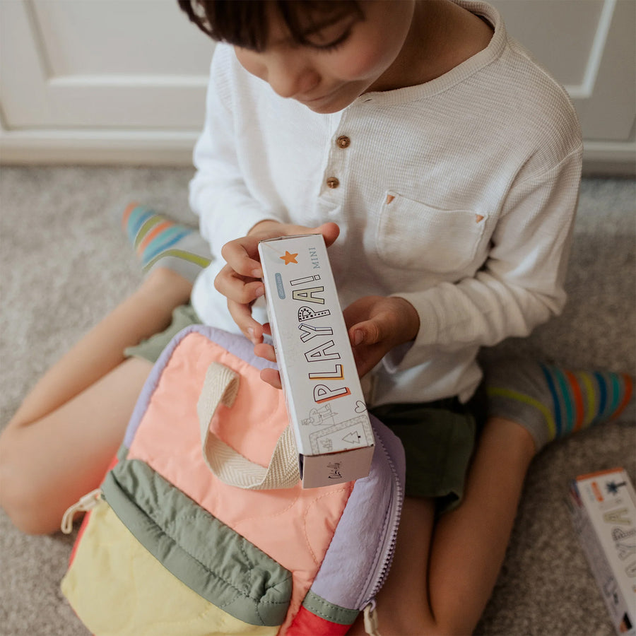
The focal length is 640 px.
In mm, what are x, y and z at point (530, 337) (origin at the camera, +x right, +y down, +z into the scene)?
(312, 29, 947)

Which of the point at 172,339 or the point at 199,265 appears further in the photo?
the point at 199,265

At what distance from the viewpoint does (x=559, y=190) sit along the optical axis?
58cm

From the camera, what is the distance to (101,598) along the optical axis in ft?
2.09

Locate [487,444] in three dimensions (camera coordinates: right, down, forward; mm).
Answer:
(208, 154, 790)

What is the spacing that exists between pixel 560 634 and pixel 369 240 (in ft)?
1.62

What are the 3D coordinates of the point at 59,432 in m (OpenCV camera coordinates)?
(-0.31, 0.14, 0.77)

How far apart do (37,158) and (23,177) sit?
0.04 m

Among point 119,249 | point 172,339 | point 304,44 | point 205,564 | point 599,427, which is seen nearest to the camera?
point 304,44

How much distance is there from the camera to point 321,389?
450 millimetres

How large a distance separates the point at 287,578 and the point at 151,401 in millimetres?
239

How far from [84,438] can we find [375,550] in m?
0.38

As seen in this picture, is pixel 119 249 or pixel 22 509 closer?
pixel 22 509

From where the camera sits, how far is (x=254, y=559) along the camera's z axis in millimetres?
600

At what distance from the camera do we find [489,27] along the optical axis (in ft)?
1.80

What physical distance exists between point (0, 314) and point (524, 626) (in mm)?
841

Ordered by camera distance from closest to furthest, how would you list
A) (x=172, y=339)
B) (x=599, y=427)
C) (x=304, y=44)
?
(x=304, y=44)
(x=172, y=339)
(x=599, y=427)

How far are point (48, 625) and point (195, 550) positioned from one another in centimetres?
27

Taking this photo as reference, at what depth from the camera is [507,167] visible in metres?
0.56

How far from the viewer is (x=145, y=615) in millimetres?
615

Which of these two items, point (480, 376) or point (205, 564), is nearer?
point (205, 564)

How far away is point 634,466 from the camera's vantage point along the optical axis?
0.84 m

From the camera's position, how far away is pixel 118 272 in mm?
1028
